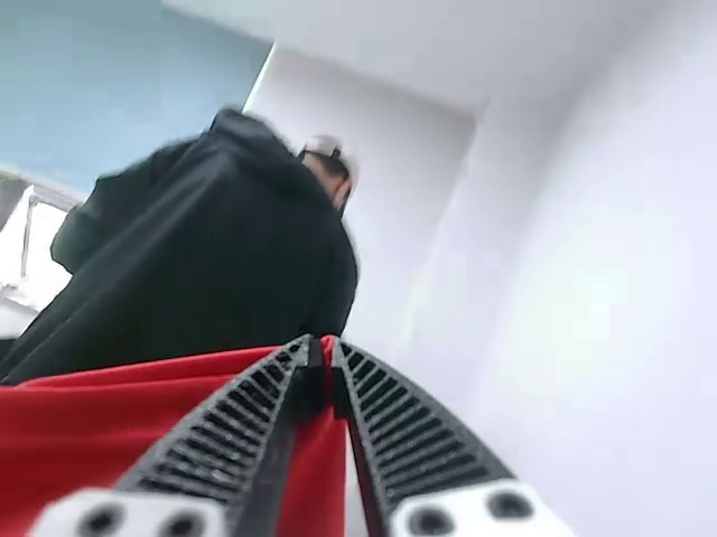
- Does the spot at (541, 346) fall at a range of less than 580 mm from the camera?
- nope
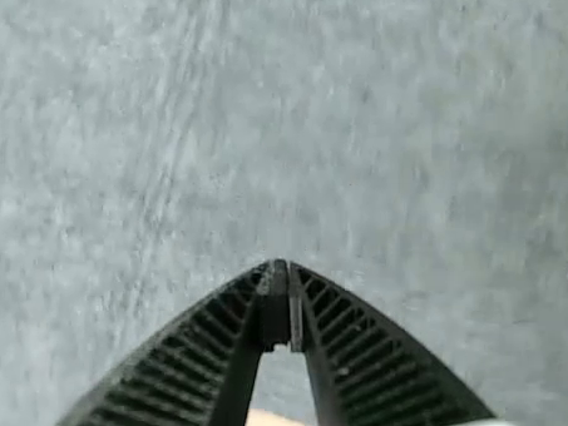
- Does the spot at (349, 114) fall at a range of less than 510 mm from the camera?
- yep
